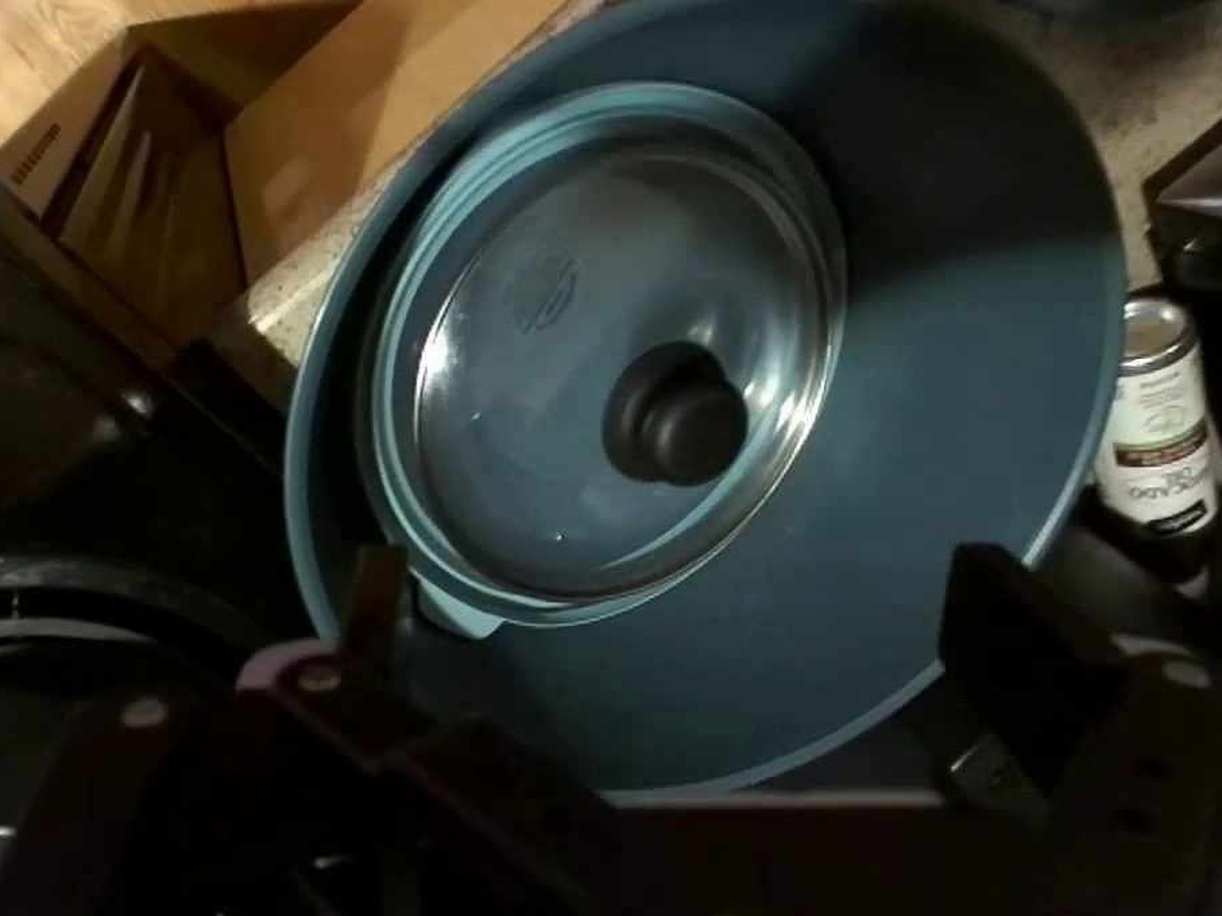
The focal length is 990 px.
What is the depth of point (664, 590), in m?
0.443
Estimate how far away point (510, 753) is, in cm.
9.4
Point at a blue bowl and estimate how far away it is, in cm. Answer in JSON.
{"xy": [965, 406], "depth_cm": 40.3}
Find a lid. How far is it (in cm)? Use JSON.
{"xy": [560, 364], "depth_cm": 37.5}
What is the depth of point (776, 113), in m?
0.356
